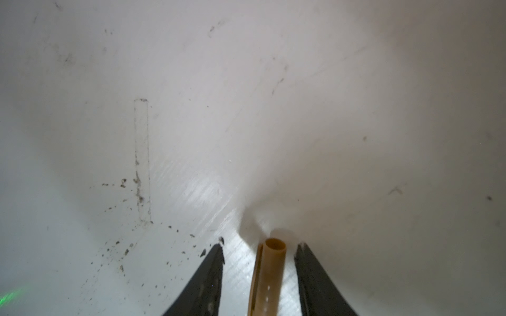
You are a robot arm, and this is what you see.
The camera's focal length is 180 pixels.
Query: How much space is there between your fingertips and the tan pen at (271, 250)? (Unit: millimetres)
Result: 9
